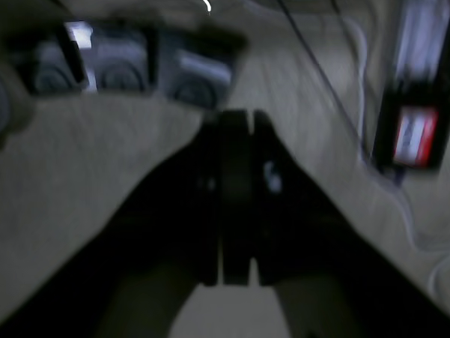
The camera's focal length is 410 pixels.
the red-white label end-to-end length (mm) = 92
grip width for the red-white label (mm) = 51
